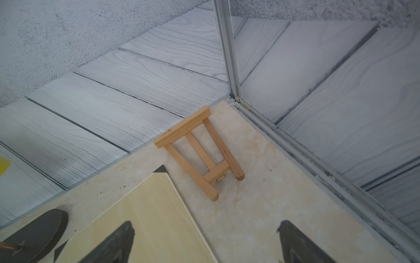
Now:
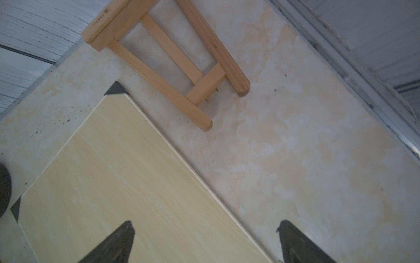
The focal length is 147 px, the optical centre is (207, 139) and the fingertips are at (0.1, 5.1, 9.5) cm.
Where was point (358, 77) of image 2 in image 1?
[325, 176]
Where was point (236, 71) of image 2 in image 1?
[235, 164]
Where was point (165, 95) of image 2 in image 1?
[190, 174]
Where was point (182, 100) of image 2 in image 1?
[200, 179]
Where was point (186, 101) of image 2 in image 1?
[203, 179]
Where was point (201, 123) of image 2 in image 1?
[210, 194]
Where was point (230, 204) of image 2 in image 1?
out of view
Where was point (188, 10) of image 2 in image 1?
[211, 132]
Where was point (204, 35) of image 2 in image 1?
[219, 144]
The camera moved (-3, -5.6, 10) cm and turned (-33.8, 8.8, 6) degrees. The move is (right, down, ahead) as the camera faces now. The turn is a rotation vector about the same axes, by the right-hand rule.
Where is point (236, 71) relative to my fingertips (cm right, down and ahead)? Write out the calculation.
Same point in image 1: (235, 164)
Lens distortion: small
With the camera's turn undone = (235, 164) rotated by (33.8, -8.8, -6) degrees = (211, 71)
Parallax in x = 211 - 236 = -25 px
Pixels from centre = 211 - 207 = 4 px
Depth = (focal length * move right - pixels from centre * move ahead) / parallax = (147 * (-3) - 4 * 10) / (-25) = (-441 - 40) / (-25) = -481 / (-25) = 19.2 cm
Right of the camera ~ 3.9 cm
Down from the camera ~ -8.4 cm
Offset = (right, down, depth) - fingertips = (3.9, -8.4, 19.2) - (0.1, 5.1, 9.5) = (3.8, -13.5, 9.7) cm
If I closed now, would that point be between the fingertips? no
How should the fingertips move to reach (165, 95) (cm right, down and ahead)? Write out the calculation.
Same point in image 1: (190, 174)
Lens distortion: small
With the camera's turn undone = (190, 174) rotated by (33.8, -8.8, -6) degrees = (164, 87)
Parallax in y = 87 - 95 = -8 px, too small to triangulate
Depth by eye ~ 21.1 cm
Right of the camera ~ -6.1 cm
Down from the camera ~ -6.0 cm
Offset = (right, down, depth) - fingertips = (-6.1, -6.0, 21.1) - (0.1, 5.1, 9.5) = (-6.2, -11.1, 11.6) cm
If I closed now, would that point be between the fingertips? no
